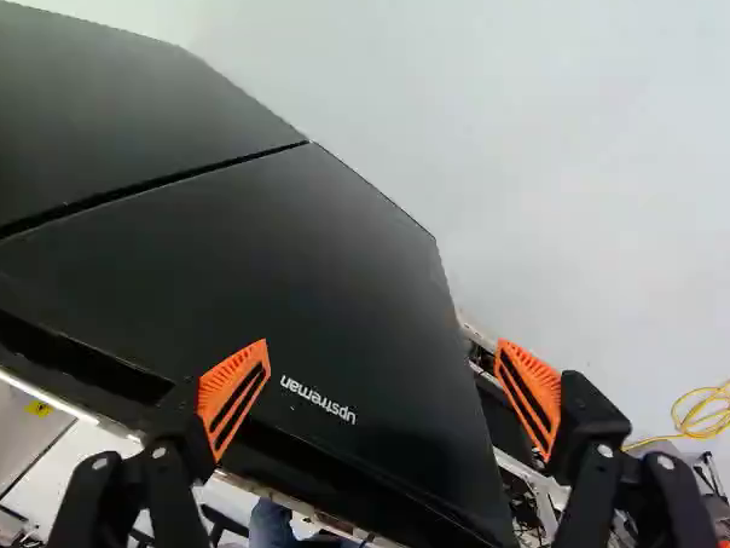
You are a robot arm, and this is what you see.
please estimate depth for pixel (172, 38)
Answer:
30.0 in.
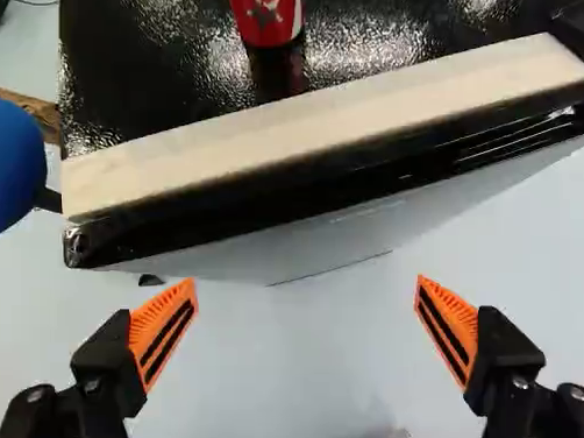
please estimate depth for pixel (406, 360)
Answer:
33.9 in.
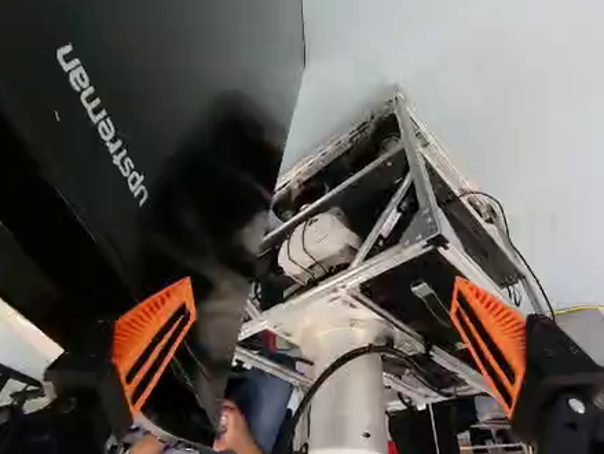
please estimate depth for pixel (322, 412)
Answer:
19.9 in.
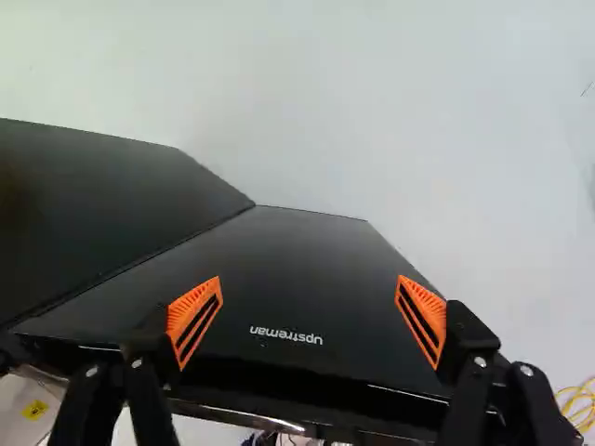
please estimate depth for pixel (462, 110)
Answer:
31.8 in.
